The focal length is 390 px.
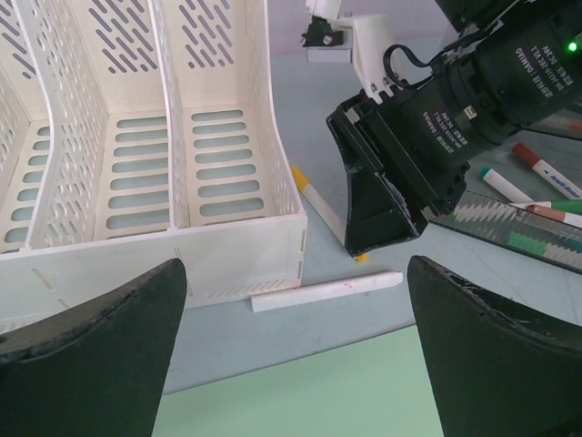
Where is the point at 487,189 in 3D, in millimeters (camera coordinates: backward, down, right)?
(-390, -29, 199)

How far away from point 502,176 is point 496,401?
378 millimetres

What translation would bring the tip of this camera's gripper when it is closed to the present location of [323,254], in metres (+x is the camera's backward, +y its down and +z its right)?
(-0.185, 0.013, 0.026)

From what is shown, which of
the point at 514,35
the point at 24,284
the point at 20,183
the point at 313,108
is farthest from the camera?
the point at 313,108

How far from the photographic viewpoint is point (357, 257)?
1.081 ft

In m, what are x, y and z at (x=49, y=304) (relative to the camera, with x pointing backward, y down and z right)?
(-0.259, 0.057, -0.159)

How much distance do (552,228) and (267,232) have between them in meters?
0.239

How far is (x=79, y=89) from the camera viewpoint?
0.343m

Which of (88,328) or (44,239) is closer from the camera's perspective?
(88,328)

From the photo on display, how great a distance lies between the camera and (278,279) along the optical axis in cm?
29.5

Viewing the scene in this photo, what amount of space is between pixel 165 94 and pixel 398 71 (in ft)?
0.543

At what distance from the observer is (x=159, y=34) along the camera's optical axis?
280 mm

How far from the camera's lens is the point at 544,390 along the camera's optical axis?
0.066 meters

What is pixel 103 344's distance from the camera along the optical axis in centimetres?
8.9

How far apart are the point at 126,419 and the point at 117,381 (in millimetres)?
13

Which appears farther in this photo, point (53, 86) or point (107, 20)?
point (107, 20)

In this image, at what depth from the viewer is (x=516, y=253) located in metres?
0.344

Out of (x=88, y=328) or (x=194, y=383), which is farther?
(x=194, y=383)

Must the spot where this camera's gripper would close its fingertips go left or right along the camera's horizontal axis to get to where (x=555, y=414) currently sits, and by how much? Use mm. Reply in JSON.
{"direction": "right", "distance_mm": 43}

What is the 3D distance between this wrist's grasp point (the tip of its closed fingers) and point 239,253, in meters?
0.115

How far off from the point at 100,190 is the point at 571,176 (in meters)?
0.479

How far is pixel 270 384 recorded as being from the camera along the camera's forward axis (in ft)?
0.863

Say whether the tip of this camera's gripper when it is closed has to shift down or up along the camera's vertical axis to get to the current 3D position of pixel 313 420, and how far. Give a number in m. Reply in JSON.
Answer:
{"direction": "down", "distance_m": 0.111}

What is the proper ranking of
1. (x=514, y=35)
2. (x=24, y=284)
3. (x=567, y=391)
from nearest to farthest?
(x=567, y=391), (x=514, y=35), (x=24, y=284)

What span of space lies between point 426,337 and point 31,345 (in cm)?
10.9

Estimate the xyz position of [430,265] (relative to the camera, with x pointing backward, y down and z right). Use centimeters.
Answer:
(-12.8, 1.6, 4.6)

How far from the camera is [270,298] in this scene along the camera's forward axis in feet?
0.970
